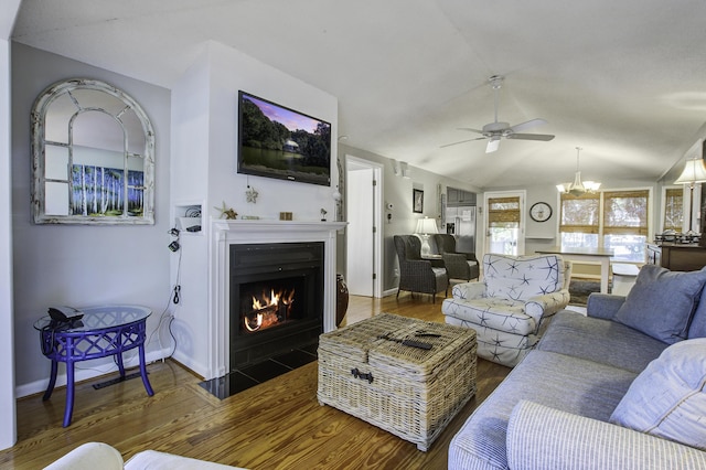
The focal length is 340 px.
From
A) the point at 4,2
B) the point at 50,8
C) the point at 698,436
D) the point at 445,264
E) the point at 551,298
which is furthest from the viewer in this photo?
the point at 445,264

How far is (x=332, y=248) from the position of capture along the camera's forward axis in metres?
3.41

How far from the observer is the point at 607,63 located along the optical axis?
9.27 feet

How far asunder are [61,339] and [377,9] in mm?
2933

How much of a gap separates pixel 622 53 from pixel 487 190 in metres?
6.44

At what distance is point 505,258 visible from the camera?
3.30 m

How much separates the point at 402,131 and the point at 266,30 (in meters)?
2.61

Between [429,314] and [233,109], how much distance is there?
3.28 m

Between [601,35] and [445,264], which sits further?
[445,264]

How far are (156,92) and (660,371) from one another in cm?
347

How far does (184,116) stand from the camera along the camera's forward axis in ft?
8.99

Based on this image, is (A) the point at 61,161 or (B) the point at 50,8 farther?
(A) the point at 61,161

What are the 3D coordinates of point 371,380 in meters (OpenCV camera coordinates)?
(0.10, 0.80, 1.87)

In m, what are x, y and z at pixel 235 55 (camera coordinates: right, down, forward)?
(-0.91, -1.39, 2.62)

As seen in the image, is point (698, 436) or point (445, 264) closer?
point (698, 436)

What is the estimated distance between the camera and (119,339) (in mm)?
2037

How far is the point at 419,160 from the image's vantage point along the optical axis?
5.93 meters

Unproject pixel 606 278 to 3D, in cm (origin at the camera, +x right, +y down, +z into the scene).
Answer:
(362, 62, 481)

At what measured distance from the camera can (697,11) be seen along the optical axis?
205 centimetres

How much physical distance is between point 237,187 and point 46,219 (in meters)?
1.25

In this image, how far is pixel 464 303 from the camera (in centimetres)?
298

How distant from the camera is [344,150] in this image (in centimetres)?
468

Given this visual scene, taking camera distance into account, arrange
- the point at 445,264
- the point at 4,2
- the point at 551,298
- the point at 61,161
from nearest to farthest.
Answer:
the point at 4,2 < the point at 61,161 < the point at 551,298 < the point at 445,264
